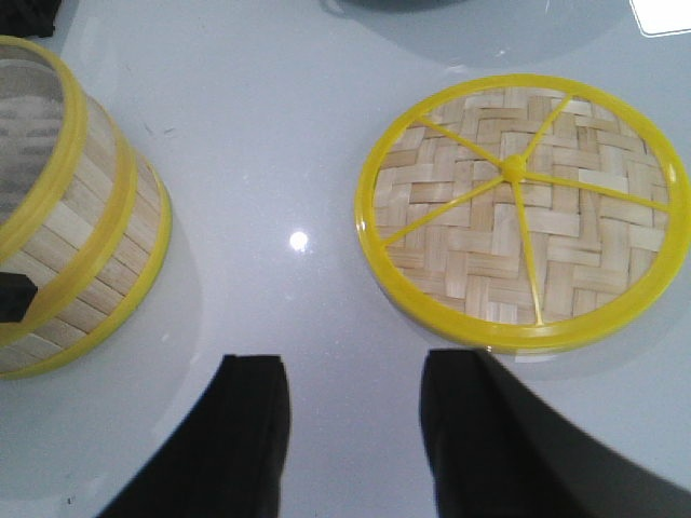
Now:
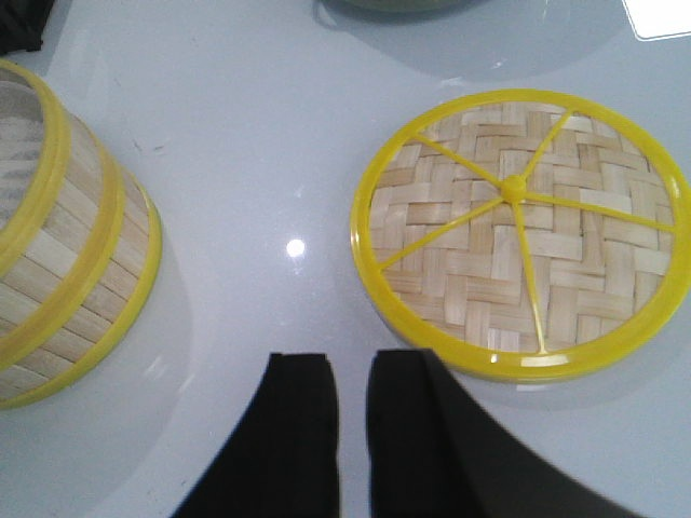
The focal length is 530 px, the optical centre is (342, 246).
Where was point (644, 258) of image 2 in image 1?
[639, 235]
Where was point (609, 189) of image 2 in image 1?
[607, 170]
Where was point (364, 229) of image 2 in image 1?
[368, 208]
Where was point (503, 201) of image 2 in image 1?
[504, 180]
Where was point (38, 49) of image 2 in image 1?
[50, 34]
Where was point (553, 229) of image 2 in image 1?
[551, 207]
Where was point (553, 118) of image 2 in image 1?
[553, 102]
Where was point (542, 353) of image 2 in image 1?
[539, 325]
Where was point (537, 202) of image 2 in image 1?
[536, 181]
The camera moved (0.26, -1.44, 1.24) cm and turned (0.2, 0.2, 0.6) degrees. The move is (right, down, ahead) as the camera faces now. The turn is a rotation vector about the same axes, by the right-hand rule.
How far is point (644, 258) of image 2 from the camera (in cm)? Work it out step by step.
Match in image 1: (639, 235)
Lens distortion: small
Without the rotation = (639, 235) rotated by (-0.2, -0.2, -0.6) degrees = (636, 234)
Disparity in y = 234 − 258 = -24 px
Pixels from centre = 234 − 246 = -12 px
Depth = (focal length × move down − pixels from centre × move ahead) ÷ disparity = (530 × (-1.44) − (-12) × 1.24) ÷ (-24) = (-763.2 − (-14.88)) ÷ (-24) = -748.32 ÷ (-24) = 31.2 cm
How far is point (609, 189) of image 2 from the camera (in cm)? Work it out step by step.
Match in image 1: (607, 170)
Lens distortion: small
Without the rotation = (607, 170) rotated by (-0.2, -0.2, -0.6) degrees = (604, 169)
Disparity in y = 169 − 189 = -20 px
Pixels from centre = 169 − 246 = -77 px
Depth = (focal length × move down − pixels from centre × move ahead) ÷ disparity = (530 × (-1.44) − (-77) × 1.24) ÷ (-20) = (-763.2 − (-95.48)) ÷ (-20) = -667.72 ÷ (-20) = 33.4 cm
